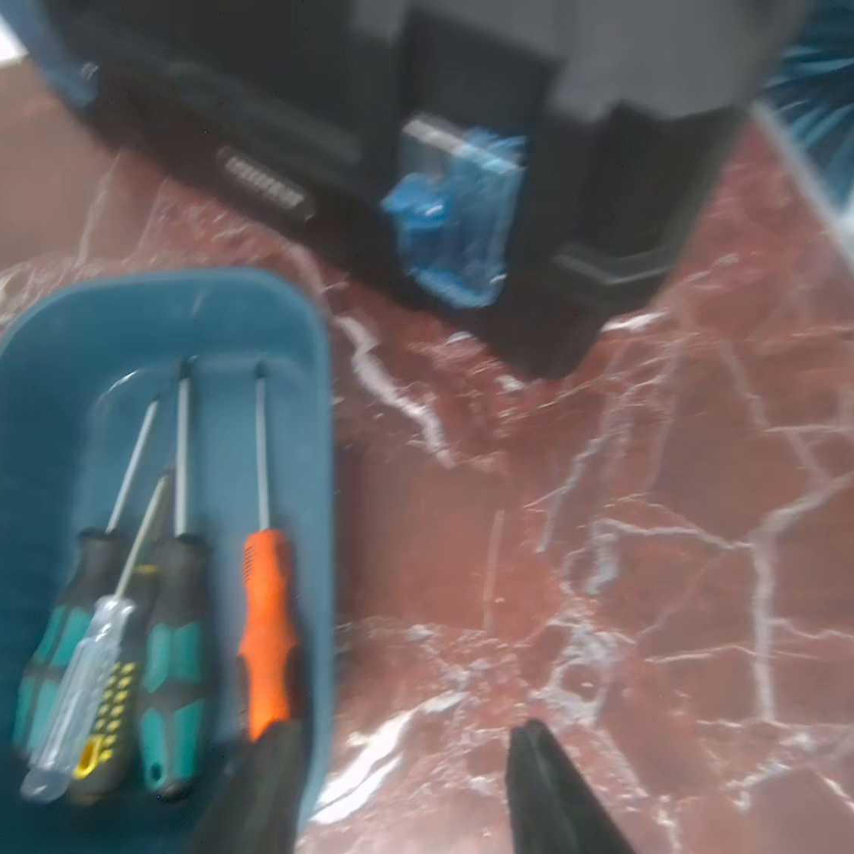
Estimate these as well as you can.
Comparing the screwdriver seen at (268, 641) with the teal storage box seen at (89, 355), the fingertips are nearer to the screwdriver.
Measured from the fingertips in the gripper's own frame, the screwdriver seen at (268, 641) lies 63 mm to the left, 92 mm down and 114 mm forward.
